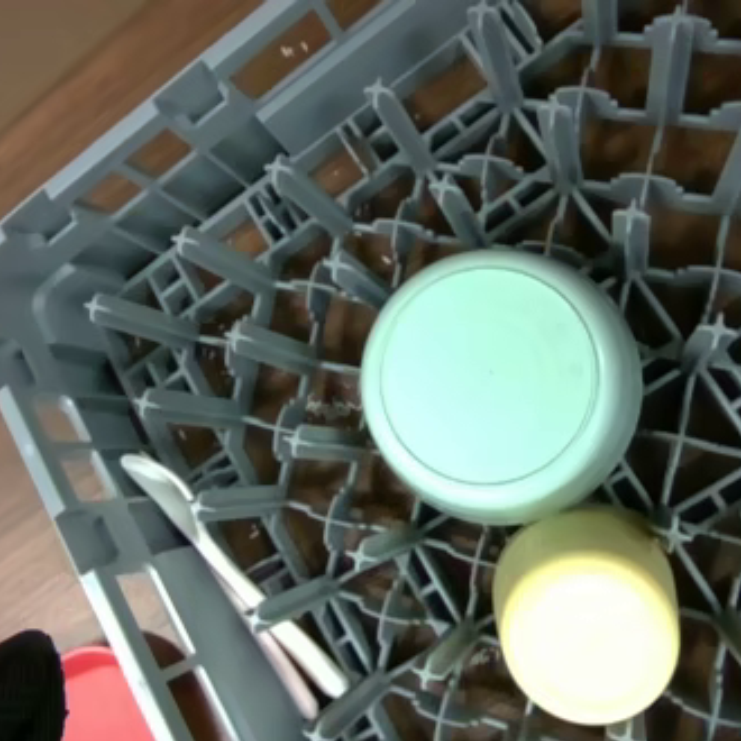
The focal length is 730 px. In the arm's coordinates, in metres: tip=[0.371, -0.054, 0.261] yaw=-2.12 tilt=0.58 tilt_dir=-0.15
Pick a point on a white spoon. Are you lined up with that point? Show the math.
White spoon: at (158, 481)
Going straight down, the gripper lands at: (529, 550)
Offset right in the image ≈ -0.184 m
Offset up in the image ≈ 0.022 m
Image right, in the arm's axes = (cos(yaw), sin(yaw)) = (cos(-2.12), sin(-2.12)) = (-0.522, -0.853)
Image up, in the arm's axes = (-sin(yaw), cos(yaw)) = (0.853, -0.522)
Move = offset right * image right + offset up * image up = -0.184 * (-0.522, -0.853) + 0.022 * (0.853, -0.522) = (0.115, 0.145) m
Target = tip + move = (0.371, -0.054) + (0.115, 0.145) = (0.486, 0.091) m
Length of the move = sqrt(0.115^2 + 0.145^2) = 0.185 m
Lined up (within 0.02 m)? 0.185 >= 0.02, so no
